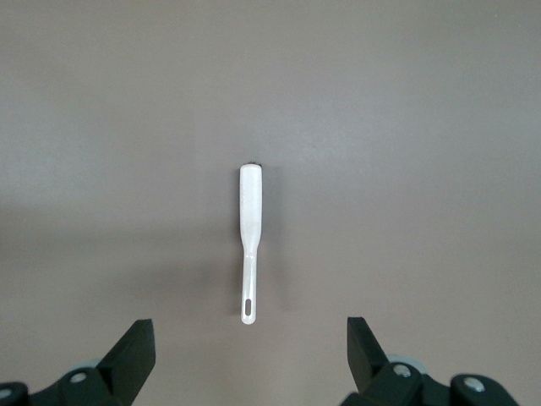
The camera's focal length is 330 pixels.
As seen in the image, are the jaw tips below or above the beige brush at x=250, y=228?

Below.

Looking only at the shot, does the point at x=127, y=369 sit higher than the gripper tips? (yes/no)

No.

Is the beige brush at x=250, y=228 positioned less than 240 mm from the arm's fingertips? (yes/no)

No.

